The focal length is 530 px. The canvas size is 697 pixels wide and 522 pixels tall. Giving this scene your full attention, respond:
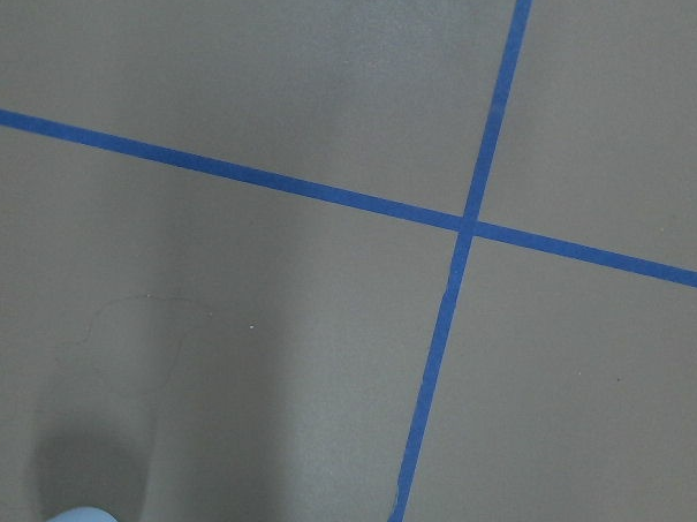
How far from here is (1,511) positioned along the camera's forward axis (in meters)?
0.363

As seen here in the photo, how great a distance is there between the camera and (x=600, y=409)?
37.1 centimetres

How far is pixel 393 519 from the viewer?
37.3cm

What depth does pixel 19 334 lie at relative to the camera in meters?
0.355

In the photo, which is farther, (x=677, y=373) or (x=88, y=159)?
(x=677, y=373)

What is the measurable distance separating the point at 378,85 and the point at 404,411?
22.1cm

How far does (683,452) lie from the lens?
1.233ft

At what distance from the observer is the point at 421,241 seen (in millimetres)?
358

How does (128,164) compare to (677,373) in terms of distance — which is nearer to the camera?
(128,164)

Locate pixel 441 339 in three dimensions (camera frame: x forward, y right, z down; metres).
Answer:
(0.364, 0.064, 0.054)

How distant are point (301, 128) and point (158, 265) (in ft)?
0.431

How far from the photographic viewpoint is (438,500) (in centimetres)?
37.3

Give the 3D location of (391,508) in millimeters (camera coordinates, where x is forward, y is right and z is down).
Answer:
(372, 30, 174)

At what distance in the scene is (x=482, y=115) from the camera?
35.2cm

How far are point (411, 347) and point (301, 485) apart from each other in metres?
0.123

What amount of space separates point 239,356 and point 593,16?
32.6 cm

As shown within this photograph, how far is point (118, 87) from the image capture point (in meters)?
0.344

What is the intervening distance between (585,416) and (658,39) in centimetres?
26.0

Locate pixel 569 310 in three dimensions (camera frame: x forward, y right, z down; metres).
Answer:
(0.365, 0.152, 0.034)

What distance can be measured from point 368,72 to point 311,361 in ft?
0.643
